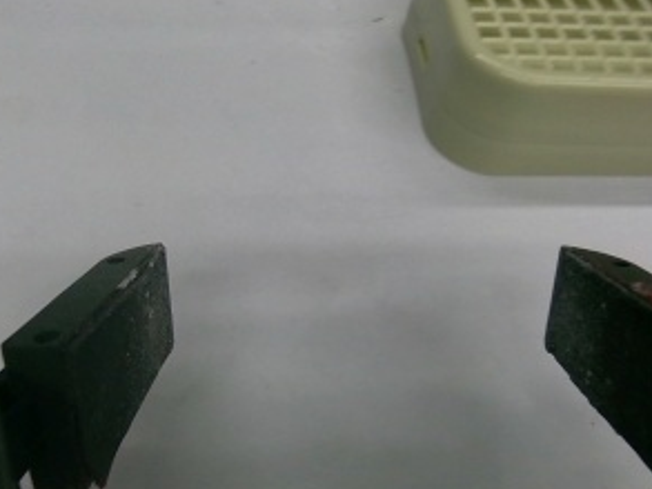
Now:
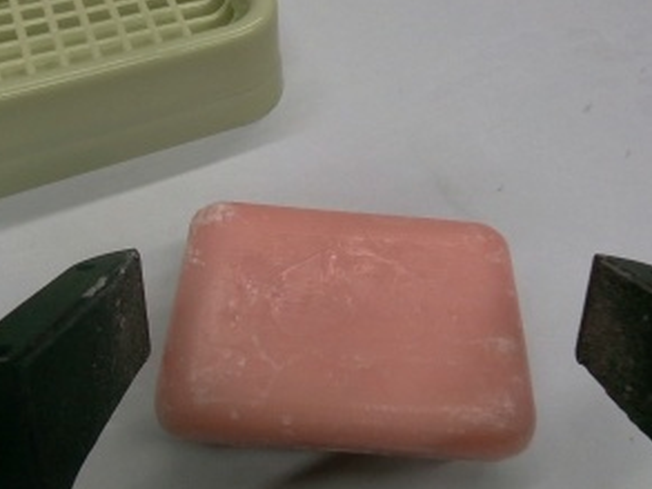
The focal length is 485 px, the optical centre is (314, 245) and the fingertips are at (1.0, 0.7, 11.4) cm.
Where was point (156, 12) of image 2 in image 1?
out of view
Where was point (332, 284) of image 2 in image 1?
out of view
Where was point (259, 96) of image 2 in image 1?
out of view
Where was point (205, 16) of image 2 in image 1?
out of view
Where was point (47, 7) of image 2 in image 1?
[578, 17]
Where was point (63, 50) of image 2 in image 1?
[605, 58]
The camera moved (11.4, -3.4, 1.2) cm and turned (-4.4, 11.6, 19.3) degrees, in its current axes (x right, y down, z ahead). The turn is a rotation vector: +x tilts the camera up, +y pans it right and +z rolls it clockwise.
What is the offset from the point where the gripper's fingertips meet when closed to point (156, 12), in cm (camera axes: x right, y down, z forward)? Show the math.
In image 1: out of view, so can't triangulate
Estimated depth ≈ 16.2 cm
Right of the camera = (x - centre x) × depth / focal length = (156 - 314) × 16.2 / 485 = -5.3 cm
Down from the camera = (y - centre y) × depth / focal length = (12 - 245) × 16.2 / 485 = -7.8 cm
From the fingertips = (right, down, depth) - fingertips = (-5.3, -7.8, 16.2) - (1.0, 0.7, 11.4) = (-6.3, -8.5, 4.8) cm
Between the fingers? no
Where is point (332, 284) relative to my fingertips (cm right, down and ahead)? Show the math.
In image 1: out of view, so can't triangulate
Estimated depth ≈ 10.4 cm
Right of the camera = (x - centre x) × depth / focal length = (332 - 314) × 10.4 / 485 = 0.4 cm
Down from the camera = (y - centre y) × depth / focal length = (284 - 245) × 10.4 / 485 = 0.8 cm
From the fingertips = (right, down, depth) - fingertips = (0.4, 0.8, 10.4) - (1.0, 0.7, 11.4) = (-0.6, 0.1, -1.0) cm
Between the fingers? yes
